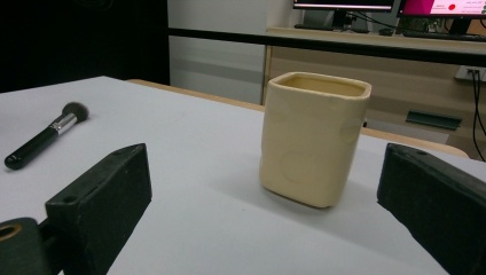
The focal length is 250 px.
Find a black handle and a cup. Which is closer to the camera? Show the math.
Black handle: pixel (31, 149), depth: about 27.8 cm
Cup: pixel (316, 103), depth: about 18.8 cm
Compare the depths: 18.8 < 27.8
Closer to the camera: cup
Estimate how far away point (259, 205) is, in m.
0.230
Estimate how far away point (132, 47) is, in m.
1.435
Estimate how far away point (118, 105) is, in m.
0.459
